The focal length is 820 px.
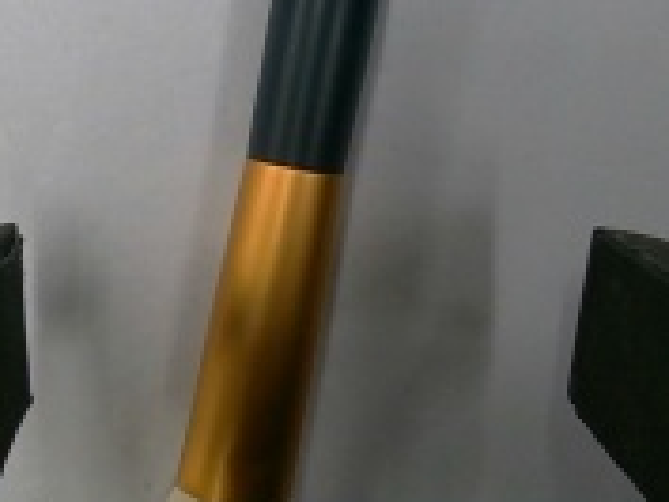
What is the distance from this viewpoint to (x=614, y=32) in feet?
0.38

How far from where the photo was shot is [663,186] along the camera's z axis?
0.401 ft

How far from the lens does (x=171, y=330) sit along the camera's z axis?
0.12 metres

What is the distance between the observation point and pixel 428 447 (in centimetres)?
12.5

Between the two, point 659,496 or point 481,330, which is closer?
point 659,496

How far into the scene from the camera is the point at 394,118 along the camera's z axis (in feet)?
0.38

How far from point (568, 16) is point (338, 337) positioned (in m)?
0.05

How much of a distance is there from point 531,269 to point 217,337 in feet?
0.15

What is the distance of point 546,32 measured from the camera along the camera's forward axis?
11.5cm

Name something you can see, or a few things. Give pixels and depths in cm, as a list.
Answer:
- brush [277, 311]: 10.6 cm

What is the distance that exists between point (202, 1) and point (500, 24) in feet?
0.13

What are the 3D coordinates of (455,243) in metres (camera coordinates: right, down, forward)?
(0.017, -0.001, 0.119)

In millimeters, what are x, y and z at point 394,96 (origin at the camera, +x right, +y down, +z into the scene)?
(8, -21, 114)

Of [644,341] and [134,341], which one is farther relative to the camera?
[134,341]

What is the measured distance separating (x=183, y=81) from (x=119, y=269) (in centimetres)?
2.8

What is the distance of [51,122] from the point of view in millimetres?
108

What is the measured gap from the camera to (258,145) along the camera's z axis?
0.10 meters
